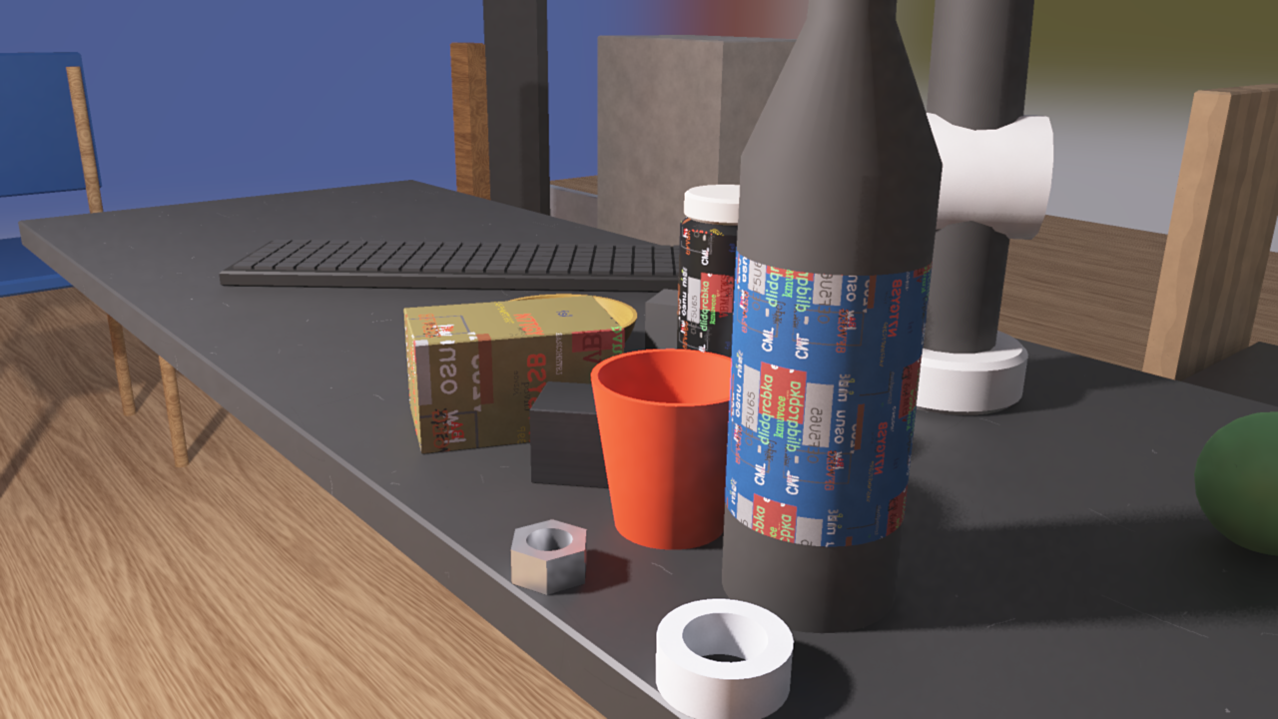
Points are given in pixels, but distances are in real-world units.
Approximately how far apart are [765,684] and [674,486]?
11.9cm

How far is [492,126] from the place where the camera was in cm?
288.5

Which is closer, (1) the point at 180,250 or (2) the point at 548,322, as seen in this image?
(2) the point at 548,322

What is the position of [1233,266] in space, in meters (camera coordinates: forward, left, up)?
(1.778, -1.049, 0.165)

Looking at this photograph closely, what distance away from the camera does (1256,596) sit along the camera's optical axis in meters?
0.44

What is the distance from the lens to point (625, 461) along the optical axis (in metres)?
0.46

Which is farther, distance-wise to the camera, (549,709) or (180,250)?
(549,709)

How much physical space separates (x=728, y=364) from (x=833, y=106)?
0.17m

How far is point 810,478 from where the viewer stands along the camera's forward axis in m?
0.39

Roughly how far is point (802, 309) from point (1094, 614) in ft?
0.63

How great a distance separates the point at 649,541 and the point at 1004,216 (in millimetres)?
306

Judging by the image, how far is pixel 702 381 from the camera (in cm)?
50.6

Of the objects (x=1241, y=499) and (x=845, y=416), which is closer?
(x=845, y=416)

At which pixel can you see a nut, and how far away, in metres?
[548,565], 0.430 metres

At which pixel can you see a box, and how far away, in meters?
[498,364], 0.566 meters

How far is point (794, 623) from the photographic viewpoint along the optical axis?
0.41m

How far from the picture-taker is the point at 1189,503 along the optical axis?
0.53m

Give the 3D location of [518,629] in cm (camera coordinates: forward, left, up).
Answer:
(44.3, 5.3, -11.9)

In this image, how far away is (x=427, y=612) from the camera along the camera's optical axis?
1679 millimetres
